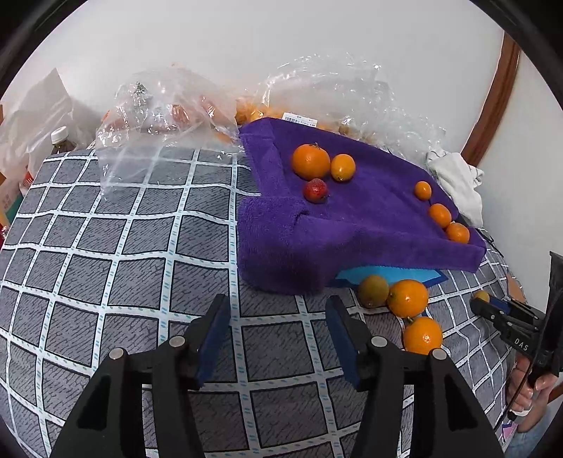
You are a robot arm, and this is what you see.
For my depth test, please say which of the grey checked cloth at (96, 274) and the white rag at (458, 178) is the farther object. white rag
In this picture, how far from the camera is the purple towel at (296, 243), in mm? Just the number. 124
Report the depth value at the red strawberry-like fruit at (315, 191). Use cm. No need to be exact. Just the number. 19
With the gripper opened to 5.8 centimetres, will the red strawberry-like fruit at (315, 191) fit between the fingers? Yes.
